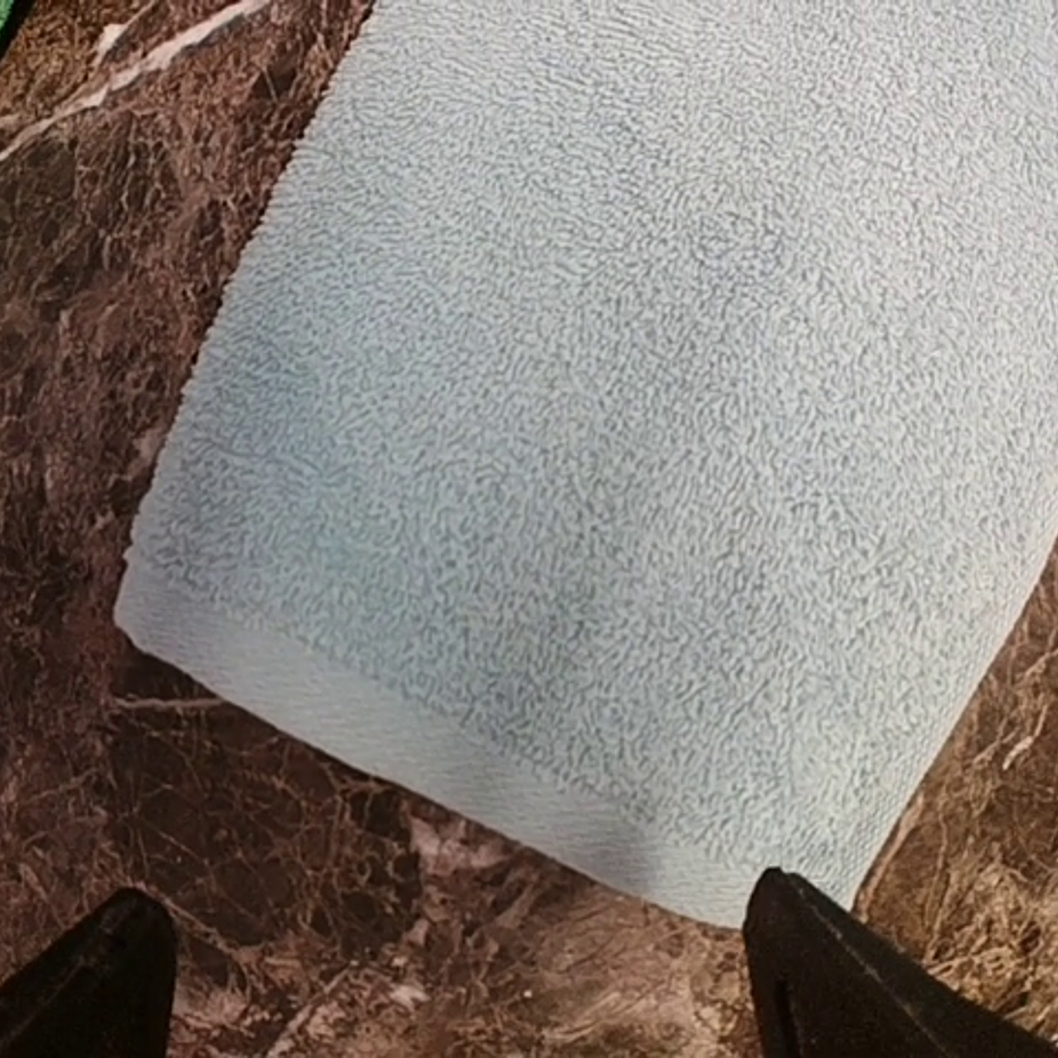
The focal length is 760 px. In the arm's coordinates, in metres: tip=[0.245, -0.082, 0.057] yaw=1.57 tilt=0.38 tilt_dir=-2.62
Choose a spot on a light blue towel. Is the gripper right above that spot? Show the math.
Light blue towel: pixel (622, 461)
Going straight down, the gripper lands at: (507, 794)
Offset right in the image ≈ 0.020 m
Offset up in the image ≈ 0.062 m
Image right, in the arm's axes = (cos(yaw), sin(yaw)) = (cos(1.57), sin(1.57)) = (0.001, 1.000)
Image up, in the arm's axes = (-sin(yaw), cos(yaw)) = (-1.000, 0.001)
Move = offset right × image right + offset up × image up = 0.020 × (0.001, 1.000) + 0.062 × (-1.000, 0.001) = (-0.062, 0.020) m
Target = tip + move = (0.245, -0.082) + (-0.062, 0.020) = (0.183, -0.062) m
Distance to move = √((-0.062)² + 0.020²) = 0.065 m
Lined up (within 0.02 m)? 0.065 ≥ 0.02, so no
